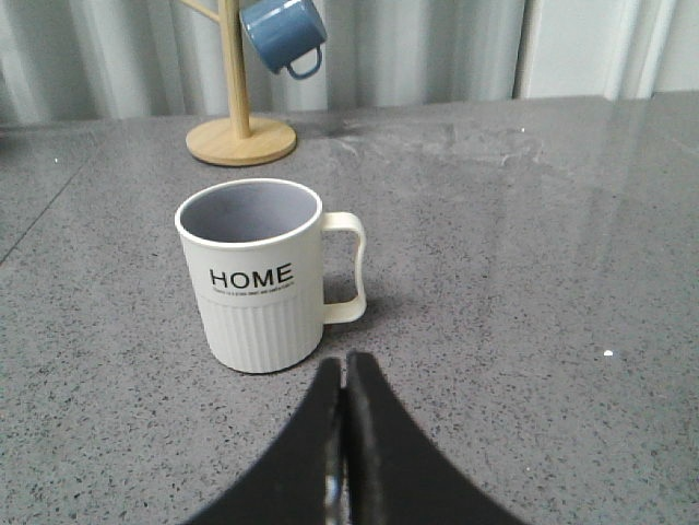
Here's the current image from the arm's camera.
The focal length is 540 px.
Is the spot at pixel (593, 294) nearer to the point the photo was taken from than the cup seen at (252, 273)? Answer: nope
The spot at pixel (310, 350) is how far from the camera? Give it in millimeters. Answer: 343 millimeters
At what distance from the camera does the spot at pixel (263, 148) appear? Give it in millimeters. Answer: 609 millimeters
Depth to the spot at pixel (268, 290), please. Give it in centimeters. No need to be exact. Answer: 30 centimeters
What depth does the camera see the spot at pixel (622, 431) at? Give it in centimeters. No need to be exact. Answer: 29 centimeters
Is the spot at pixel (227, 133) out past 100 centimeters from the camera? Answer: nope
